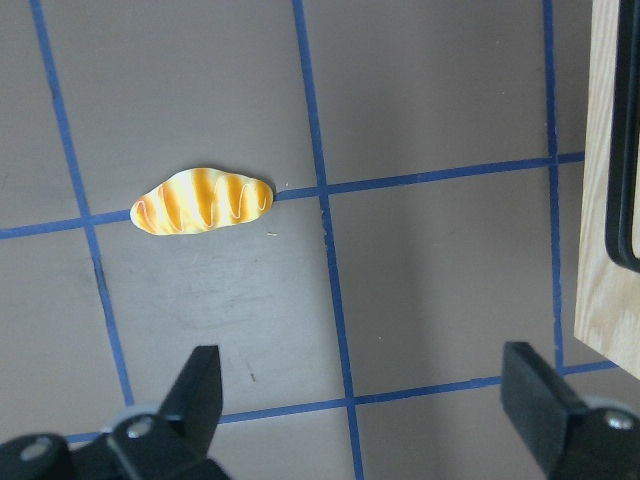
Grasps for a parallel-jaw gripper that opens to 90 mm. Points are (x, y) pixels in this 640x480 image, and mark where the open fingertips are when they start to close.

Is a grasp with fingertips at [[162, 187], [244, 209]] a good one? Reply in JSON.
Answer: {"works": false, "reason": "too_narrow"}

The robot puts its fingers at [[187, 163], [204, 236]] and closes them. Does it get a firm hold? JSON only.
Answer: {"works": true}

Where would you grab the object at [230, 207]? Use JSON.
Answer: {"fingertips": [[192, 157], [214, 238]]}

